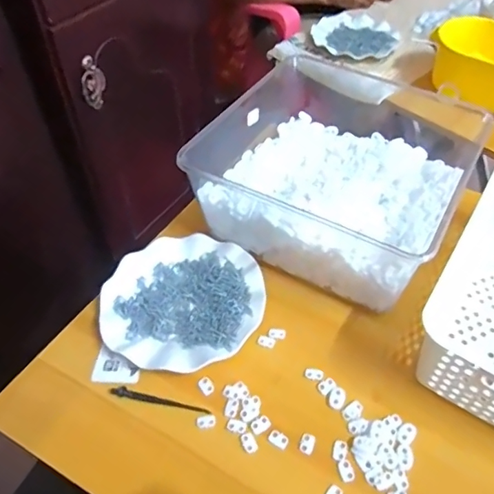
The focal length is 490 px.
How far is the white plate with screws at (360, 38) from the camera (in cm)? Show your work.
Edges: (310, 34), (400, 37)
Actual span across the line of sight ≈ 19.2 cm
Span in pixels = √((400 − 310)² + (37 − 34)²) = 90 px
Depth = focal length × actual span ÷ span in pixels = 490 × 19.2 ÷ 90 = 104.5 cm
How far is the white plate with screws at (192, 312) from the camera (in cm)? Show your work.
Edges: (99, 302), (265, 302)
Actual span across the line of sight ≈ 19.8 cm
Span in pixels = 265 − 99 = 166 px
Depth = focal length × actual span ÷ span in pixels = 490 × 19.8 ÷ 166 = 58.4 cm
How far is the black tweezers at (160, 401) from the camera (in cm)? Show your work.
Edges: (110, 388), (210, 413)
Actual span across the line of sight ≈ 10.6 cm
Span in pixels = √((210 − 110)² + (413 − 388)²) = 103 px
Depth = focal length × actual span ÷ span in pixels = 490 × 10.6 ÷ 103 = 50.4 cm
